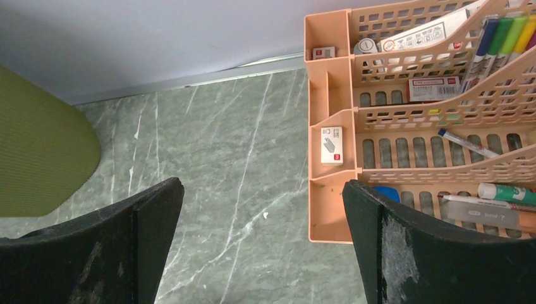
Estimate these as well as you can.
<question>How far is the orange desk organiser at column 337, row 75 from the end effector fingertips? Roughly is fine.</question>
<answer>about 307 millimetres</answer>
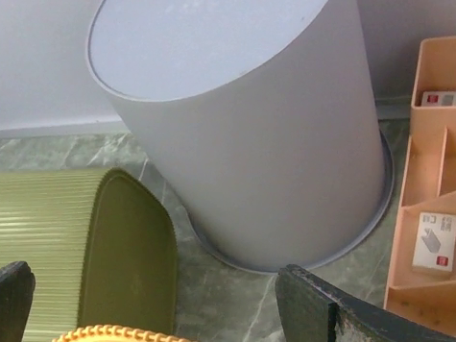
<question>How far is the small white box at column 435, row 247 from the end effector fingertips? Roughly is fine.</question>
<answer>about 325 millimetres</answer>
